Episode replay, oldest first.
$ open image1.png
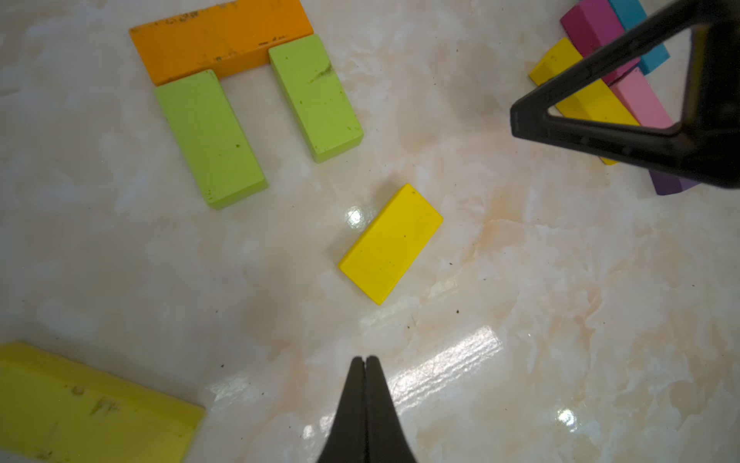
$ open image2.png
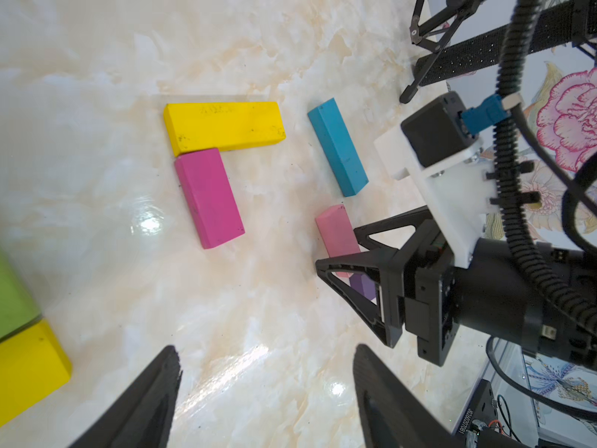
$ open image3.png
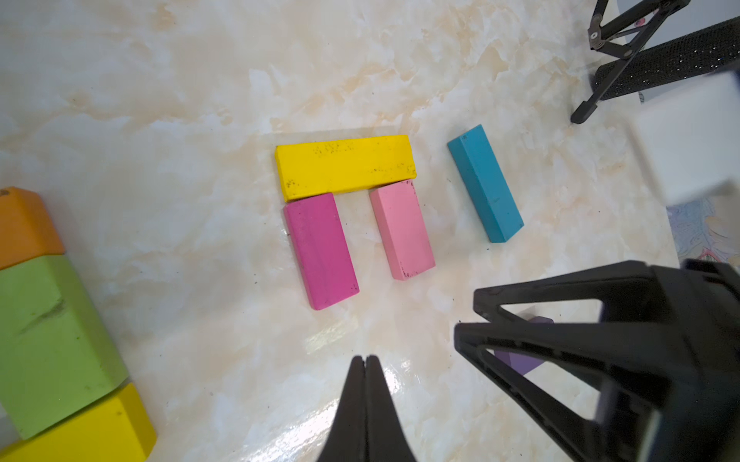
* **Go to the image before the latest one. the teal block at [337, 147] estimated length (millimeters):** 88
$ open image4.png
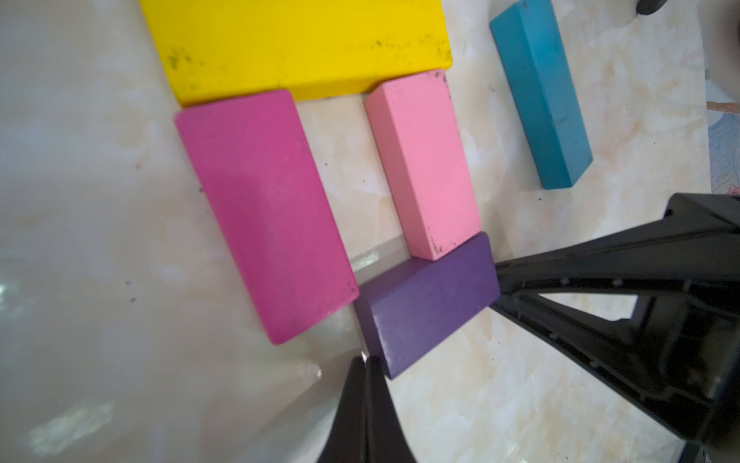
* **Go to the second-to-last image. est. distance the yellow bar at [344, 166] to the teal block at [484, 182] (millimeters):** 117
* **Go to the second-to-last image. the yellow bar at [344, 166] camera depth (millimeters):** 159
